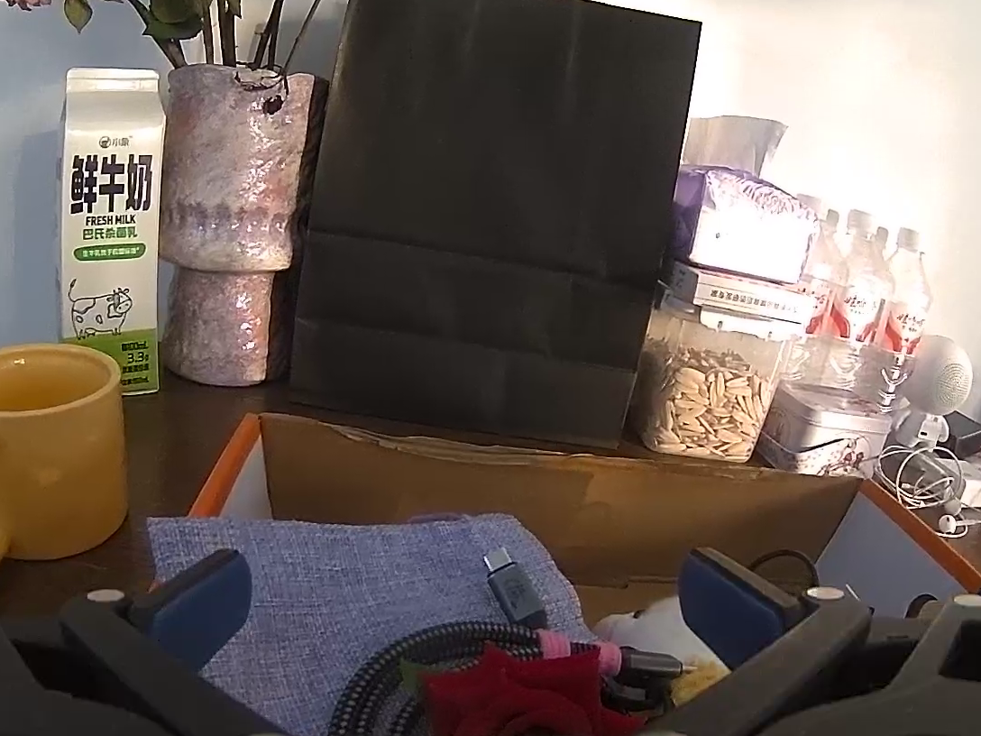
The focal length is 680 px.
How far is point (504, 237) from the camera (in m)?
0.462
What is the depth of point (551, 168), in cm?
44.6
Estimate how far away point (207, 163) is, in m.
0.423
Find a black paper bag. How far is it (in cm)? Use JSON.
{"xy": [499, 194], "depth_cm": 45.4}
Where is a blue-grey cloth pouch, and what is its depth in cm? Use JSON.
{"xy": [345, 582], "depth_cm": 19.7}
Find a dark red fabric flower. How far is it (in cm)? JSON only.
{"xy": [517, 699], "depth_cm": 14.9}
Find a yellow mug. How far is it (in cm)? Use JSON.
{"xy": [30, 455], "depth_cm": 24.2}
